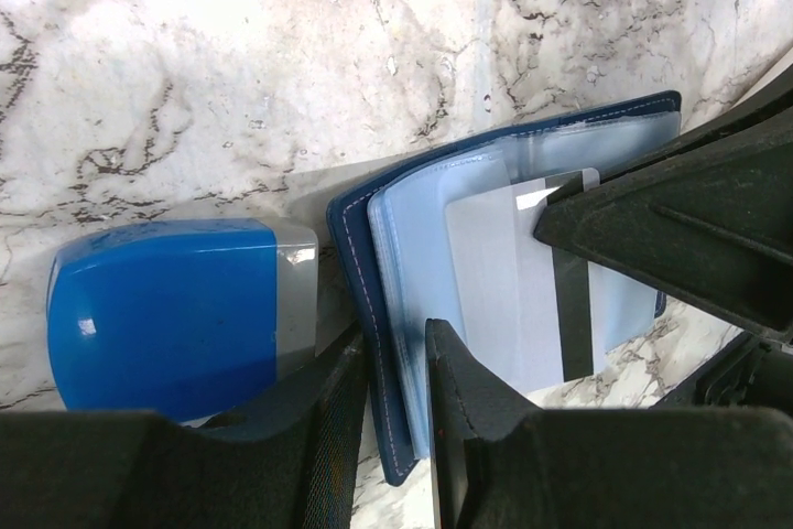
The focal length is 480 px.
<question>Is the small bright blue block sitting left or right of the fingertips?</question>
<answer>Left</answer>
